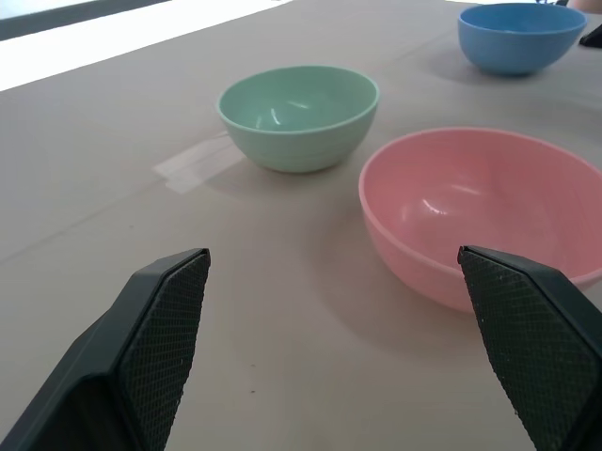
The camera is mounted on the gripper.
The spot at (161, 190) is it farther from camera than the spot at (182, 379)?
=> Yep.
The spot at (146, 369) is it farther from camera than the spot at (213, 172)?
=> Nope.
The spot at (569, 180) is it farther from camera than the spot at (113, 333)?
=> Yep.
What is the distance between the camera and the spot at (82, 23)?
=> 28.9 inches.
How far from the spot at (82, 23) is the spot at (113, 333)?
=> 35.2 inches.
